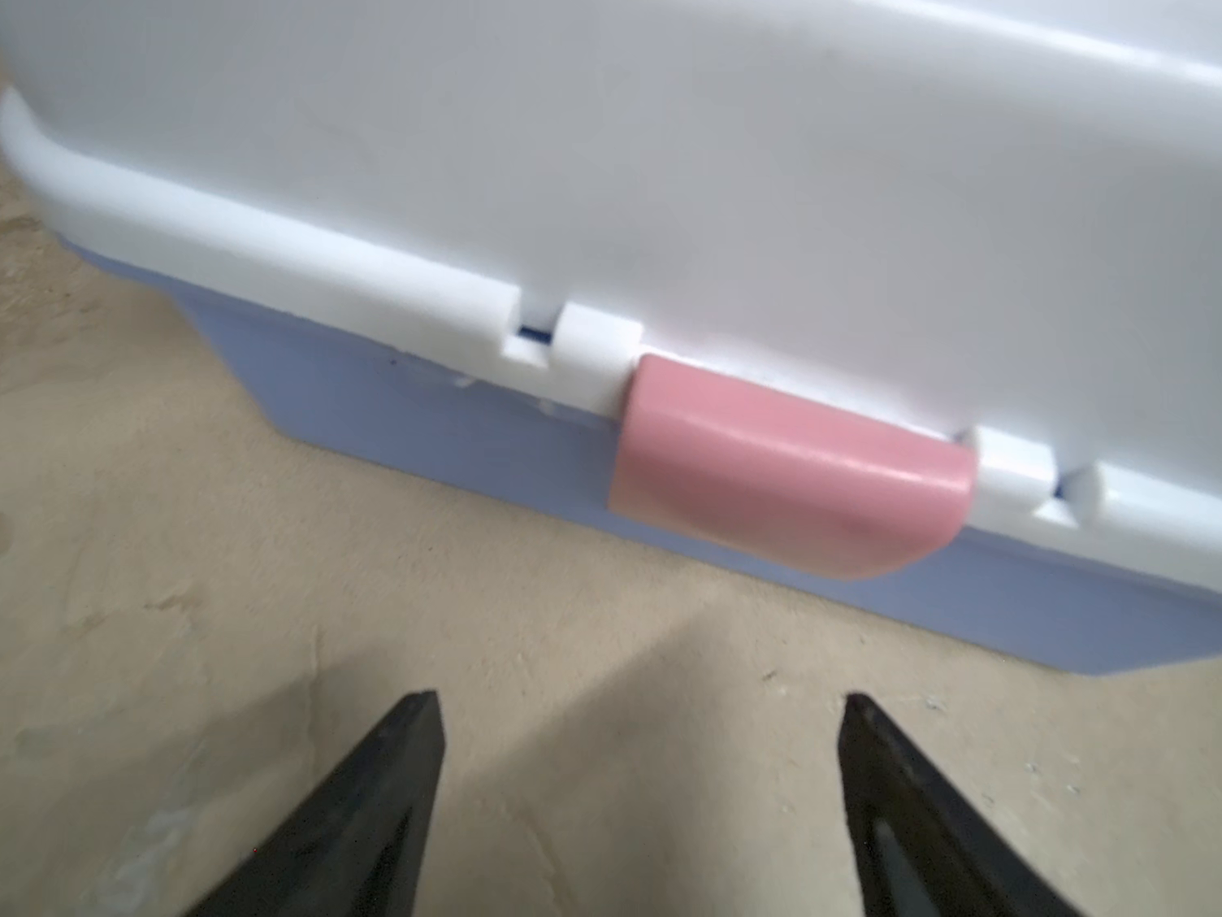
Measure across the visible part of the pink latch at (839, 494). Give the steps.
Actual span: about 5.1 cm
Edges: (621, 431), (960, 530)
Apparent span = sqrt((960 - 621)^2 + (530 - 431)^2) = 353 px
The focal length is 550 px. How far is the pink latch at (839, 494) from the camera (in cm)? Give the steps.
Distance from the camera = focal length * actual span / apparent span = 550 * 5.1 / 353 = 7.9 cm
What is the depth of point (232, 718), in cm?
11.7
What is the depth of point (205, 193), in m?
0.080
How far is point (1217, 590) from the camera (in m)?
0.094
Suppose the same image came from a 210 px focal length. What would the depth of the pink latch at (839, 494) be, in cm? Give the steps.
Distance from the camera = focal length * actual span / apparent span = 210 * 5.1 / 353 = 3.0 cm
